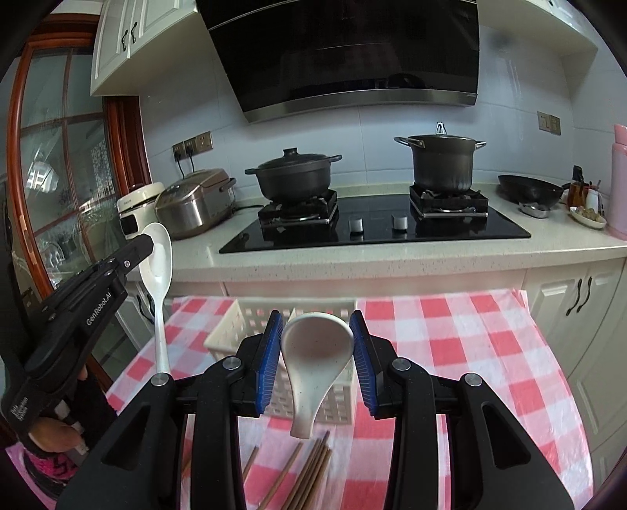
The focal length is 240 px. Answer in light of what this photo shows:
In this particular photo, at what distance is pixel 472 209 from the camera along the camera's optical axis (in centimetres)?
55.6

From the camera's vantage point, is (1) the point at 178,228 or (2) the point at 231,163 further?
(2) the point at 231,163

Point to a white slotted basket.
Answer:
(243,318)

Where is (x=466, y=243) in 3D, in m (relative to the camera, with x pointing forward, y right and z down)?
(0.440, 0.320, -0.035)

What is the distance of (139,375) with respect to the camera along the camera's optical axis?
0.34 meters

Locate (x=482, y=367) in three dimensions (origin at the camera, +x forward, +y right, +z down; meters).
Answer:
(0.273, 0.253, 0.162)

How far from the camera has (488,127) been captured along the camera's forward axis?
709mm

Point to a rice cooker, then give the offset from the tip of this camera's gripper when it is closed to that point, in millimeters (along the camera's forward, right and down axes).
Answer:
(196, 204), offset (616, -407, -224)

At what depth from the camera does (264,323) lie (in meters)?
0.28

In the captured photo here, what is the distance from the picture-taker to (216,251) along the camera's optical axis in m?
0.61

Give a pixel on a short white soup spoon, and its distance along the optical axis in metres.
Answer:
(314, 353), 0.114 metres

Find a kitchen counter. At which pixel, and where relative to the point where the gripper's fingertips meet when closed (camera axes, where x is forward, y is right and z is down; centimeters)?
[392,255], offset (31.3, 14.5, -4.4)

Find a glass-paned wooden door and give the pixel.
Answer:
(51,157)

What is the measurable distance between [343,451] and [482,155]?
1103mm

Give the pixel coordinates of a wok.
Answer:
(529,190)

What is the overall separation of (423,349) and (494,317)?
16.9cm

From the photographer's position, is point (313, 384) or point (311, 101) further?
point (311, 101)

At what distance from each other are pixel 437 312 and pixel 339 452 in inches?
12.03

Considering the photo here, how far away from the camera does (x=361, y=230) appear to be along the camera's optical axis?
538mm

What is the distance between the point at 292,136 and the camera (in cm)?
91.2

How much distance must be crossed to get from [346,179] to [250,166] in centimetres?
42.9

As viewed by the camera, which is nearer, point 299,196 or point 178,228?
point 299,196

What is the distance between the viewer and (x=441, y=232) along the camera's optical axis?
497 millimetres
